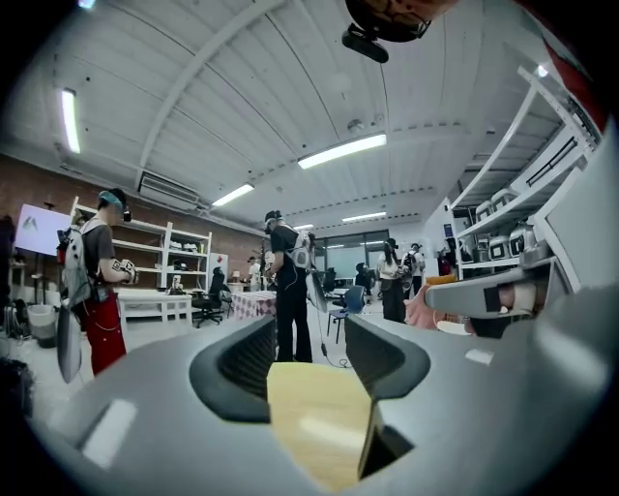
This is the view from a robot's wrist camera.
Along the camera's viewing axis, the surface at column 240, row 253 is 14.2ft out.
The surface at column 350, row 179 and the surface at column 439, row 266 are 12.6ft apart.
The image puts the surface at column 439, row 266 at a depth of 11.4ft.
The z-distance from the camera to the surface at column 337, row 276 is 16.9ft.
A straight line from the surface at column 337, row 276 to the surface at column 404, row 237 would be 8.9ft long.
